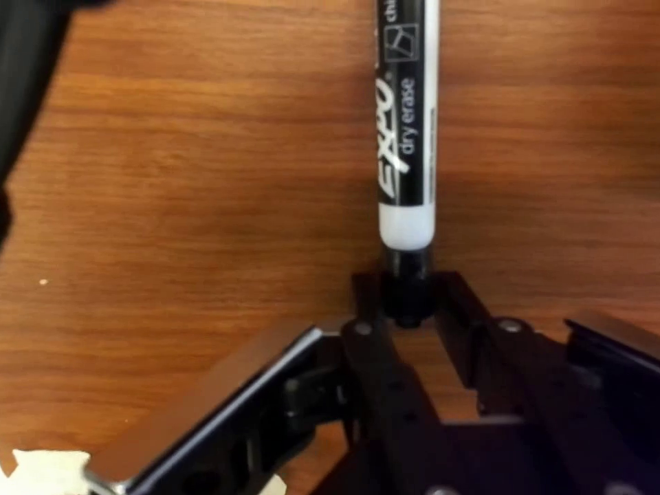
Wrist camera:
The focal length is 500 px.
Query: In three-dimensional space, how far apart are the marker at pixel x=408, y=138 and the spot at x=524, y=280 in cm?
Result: 7.2cm
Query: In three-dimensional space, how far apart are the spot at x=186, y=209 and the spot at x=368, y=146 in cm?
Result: 6.5cm
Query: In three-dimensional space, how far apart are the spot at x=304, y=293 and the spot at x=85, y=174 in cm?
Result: 8.5cm
